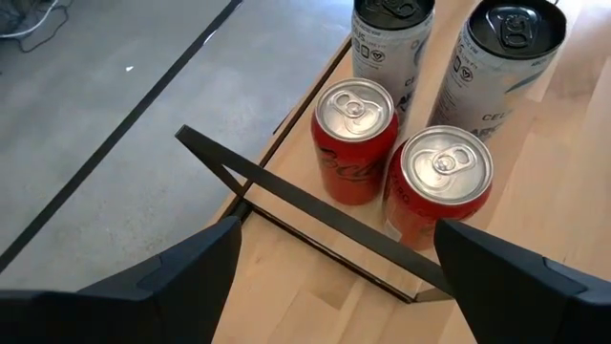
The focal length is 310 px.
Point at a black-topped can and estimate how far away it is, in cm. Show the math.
Pixel: (514, 29)
Edge pixels: (456, 44), (529, 87)
Size in pixels = √((529 - 456)² + (87 - 44)²) = 85 px
True size ≈ 5.4 cm
Depth = focal length × true size / size in pixels = 310 × 5.4 / 85 = 19.7 cm
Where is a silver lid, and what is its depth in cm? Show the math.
Pixel: (355, 110)
Edge pixels: (316, 109), (392, 109)
Size in pixels = 392 - 316 = 76 px
True size ≈ 5.4 cm
Depth = focal length × true size / size in pixels = 310 × 5.4 / 76 = 22.0 cm
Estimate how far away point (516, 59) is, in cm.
17.8
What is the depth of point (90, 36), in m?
1.83
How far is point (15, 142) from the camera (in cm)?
154.9
